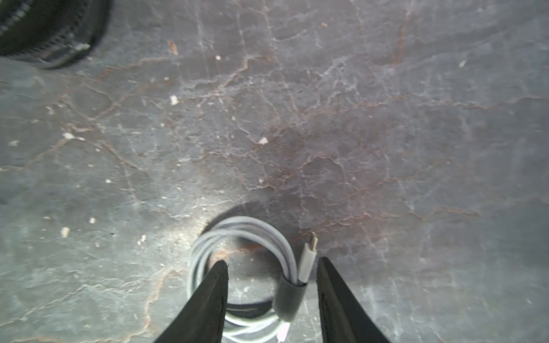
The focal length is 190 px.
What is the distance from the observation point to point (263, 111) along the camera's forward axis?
10.5 centimetres

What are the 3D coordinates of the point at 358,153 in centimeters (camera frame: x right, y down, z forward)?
(4.9, -0.7, 10.6)

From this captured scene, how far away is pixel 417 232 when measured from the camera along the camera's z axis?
111 mm

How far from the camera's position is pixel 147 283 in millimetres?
120

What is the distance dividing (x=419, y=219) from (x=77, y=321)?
221 millimetres

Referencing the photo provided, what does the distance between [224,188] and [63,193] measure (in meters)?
0.10

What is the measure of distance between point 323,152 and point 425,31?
0.08 meters

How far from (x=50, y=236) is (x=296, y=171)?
0.15 metres

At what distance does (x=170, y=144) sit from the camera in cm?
10.8

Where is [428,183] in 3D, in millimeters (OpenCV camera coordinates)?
(89, 9, 108)

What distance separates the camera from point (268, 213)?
11.2 cm

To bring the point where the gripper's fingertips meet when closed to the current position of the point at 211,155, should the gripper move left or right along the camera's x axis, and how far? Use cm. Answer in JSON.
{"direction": "left", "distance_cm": 3.3}

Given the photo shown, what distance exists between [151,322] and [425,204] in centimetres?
18.1

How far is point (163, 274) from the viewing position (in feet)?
0.39

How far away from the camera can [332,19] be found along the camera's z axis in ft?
0.32

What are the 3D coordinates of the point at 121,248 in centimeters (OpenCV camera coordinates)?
(-9.1, 4.7, 11.7)

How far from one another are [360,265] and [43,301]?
0.20 meters

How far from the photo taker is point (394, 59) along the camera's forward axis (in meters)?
0.10

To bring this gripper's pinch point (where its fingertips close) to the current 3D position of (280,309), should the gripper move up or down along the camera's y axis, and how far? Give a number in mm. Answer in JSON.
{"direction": "down", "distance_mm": 25}

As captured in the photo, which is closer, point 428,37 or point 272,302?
point 428,37

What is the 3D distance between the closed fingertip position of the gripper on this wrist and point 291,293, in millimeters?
23

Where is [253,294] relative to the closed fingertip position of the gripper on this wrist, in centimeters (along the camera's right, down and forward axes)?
(-1.1, 2.3, 2.3)

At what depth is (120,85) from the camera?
10.5 cm
